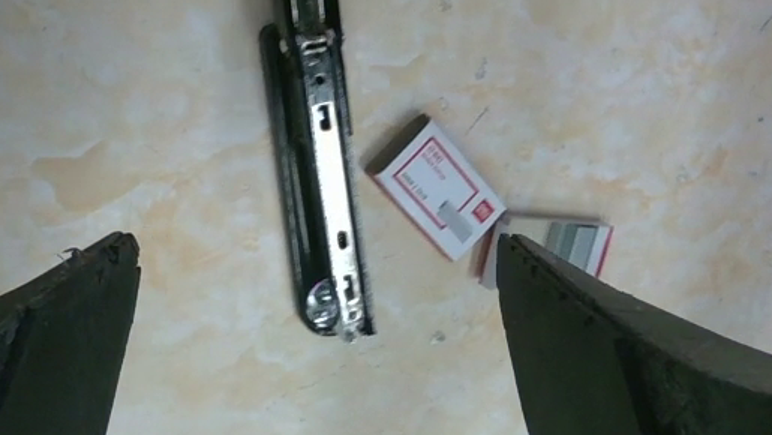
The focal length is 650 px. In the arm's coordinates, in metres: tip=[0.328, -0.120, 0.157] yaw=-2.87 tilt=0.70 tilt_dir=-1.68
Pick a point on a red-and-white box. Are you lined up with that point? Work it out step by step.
Red-and-white box: at (423, 171)
Spot straight below the gripper: (218, 140)
Error right in the picture ~ 0.094 m
Error up in the picture ~ -0.018 m
Picture right, in the arm's axes = (cos(yaw), sin(yaw)) = (cos(-2.87), sin(-2.87)) = (-0.963, -0.268)
Picture up, in the arm's axes = (-sin(yaw), cos(yaw)) = (0.268, -0.963)
Move = error right * picture right + error up * picture up = 0.094 * (-0.963, -0.268) + (-0.018) * (0.268, -0.963) = (-0.095, -0.008) m
New position = tip + move = (0.328, -0.120) + (-0.095, -0.008) = (0.233, -0.128) m
Length of the move = sqrt((-0.095)**2 + (-0.008)**2) = 0.095 m
Lined up (within 0.02 m)? 0.095 >= 0.02, so no
